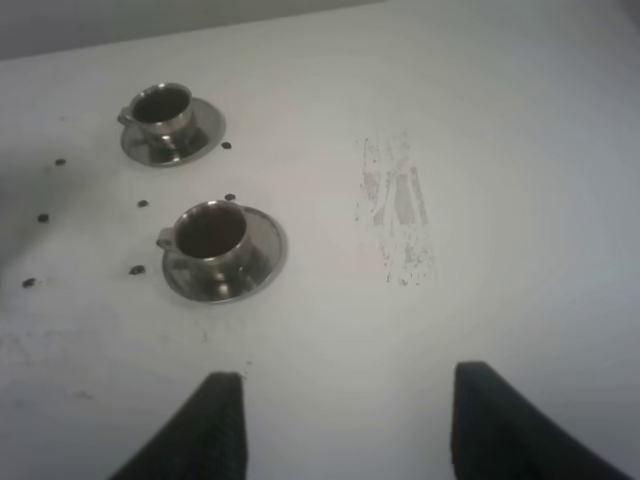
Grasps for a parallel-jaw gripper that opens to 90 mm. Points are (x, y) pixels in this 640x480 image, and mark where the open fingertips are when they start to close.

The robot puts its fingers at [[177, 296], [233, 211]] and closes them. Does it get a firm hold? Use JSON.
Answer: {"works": true}

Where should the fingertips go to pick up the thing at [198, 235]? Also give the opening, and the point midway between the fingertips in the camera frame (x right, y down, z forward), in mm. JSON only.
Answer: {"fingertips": [[159, 278], [270, 233]], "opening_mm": 88, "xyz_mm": [-77, 9, 455]}

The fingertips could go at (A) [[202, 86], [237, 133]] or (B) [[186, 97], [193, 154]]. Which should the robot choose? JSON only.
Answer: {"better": "B", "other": "misses"}

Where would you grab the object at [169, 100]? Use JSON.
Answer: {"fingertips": [[129, 155], [216, 126]]}

